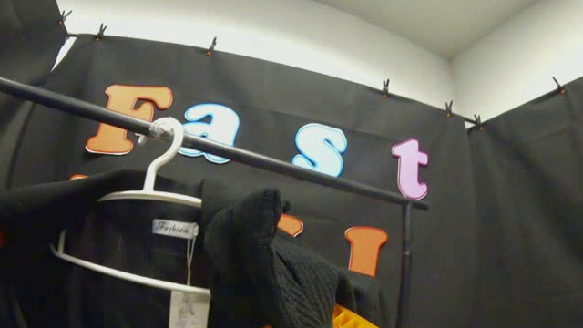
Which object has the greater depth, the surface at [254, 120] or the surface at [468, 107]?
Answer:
The surface at [468, 107]
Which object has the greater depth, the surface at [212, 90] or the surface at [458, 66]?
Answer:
The surface at [458, 66]
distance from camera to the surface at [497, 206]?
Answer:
1063 millimeters
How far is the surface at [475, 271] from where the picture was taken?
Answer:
1025 millimeters
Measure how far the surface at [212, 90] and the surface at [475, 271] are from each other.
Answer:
1431 millimeters
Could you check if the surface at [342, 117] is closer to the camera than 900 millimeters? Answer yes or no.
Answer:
No
